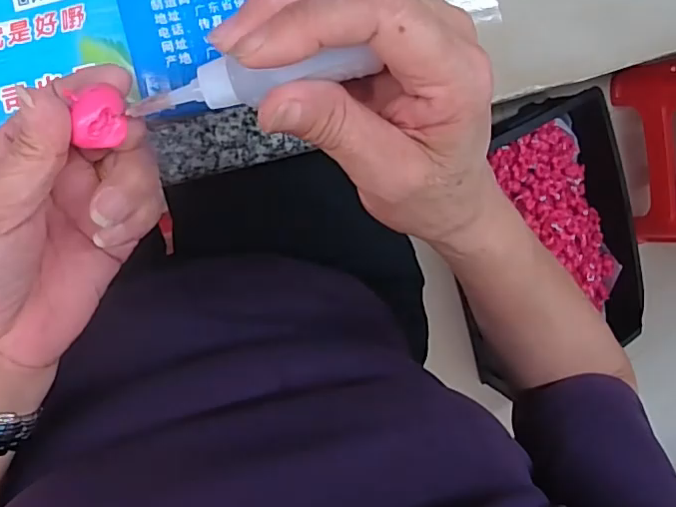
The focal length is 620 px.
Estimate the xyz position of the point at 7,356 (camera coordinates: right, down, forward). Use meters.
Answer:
(-0.130, 0.046, 0.221)

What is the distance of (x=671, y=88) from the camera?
1.249 metres

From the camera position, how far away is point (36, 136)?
0.198 meters

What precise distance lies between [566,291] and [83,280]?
240 mm

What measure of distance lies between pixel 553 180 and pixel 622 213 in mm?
197

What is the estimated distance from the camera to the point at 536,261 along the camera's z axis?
0.290 metres

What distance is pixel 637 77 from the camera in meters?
1.312

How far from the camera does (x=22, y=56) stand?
267 millimetres

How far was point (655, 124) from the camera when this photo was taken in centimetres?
128.0

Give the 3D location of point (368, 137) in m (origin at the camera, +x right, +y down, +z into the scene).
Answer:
(0.011, -0.037, 0.200)

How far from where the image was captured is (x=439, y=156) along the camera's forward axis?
0.202 m

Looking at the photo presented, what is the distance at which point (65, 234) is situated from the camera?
240 mm

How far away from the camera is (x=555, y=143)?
120.0 centimetres

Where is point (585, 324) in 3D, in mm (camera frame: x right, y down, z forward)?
(146, 44, 335)
